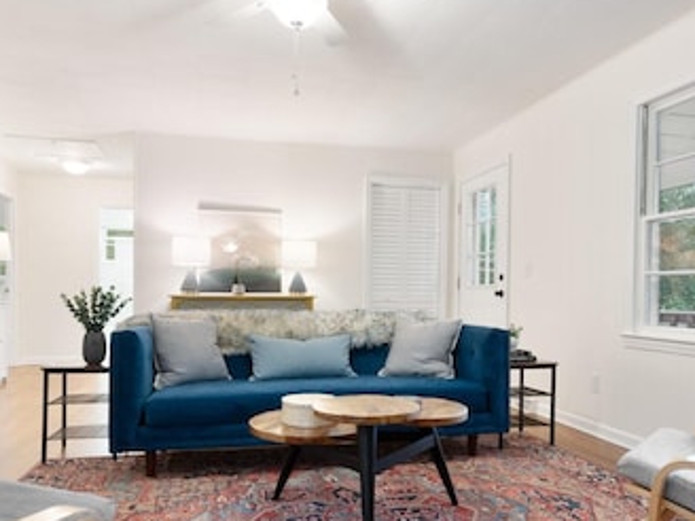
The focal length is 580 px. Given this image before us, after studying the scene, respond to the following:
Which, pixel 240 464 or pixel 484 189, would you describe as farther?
pixel 484 189

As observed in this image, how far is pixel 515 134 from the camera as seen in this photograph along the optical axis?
5067 mm

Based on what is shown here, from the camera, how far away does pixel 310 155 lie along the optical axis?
6058mm

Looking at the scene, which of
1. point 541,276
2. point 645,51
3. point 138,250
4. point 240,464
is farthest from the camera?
point 138,250

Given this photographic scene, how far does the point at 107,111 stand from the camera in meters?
5.06

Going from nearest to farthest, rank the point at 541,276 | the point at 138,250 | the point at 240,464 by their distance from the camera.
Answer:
the point at 240,464
the point at 541,276
the point at 138,250

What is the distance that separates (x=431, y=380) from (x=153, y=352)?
1.60 m

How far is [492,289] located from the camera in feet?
17.7

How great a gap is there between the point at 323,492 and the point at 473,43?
2781 mm

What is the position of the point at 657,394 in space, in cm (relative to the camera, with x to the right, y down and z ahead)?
(180, 79, 326)

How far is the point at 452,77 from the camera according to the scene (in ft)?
13.8

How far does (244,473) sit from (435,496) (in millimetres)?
994

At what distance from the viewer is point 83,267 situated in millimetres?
7526

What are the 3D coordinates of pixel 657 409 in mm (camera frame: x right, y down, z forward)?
(1795, 869, 3249)

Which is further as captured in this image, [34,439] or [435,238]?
[435,238]

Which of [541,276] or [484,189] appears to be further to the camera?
[484,189]

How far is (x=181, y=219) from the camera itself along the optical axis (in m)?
5.72

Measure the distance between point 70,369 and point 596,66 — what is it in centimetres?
381

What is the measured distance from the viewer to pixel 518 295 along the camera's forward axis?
4914 millimetres

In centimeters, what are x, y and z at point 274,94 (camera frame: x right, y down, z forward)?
(-57, -128, 460)

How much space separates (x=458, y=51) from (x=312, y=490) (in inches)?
111

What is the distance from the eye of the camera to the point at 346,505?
242 cm

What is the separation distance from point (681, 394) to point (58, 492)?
3.08 metres
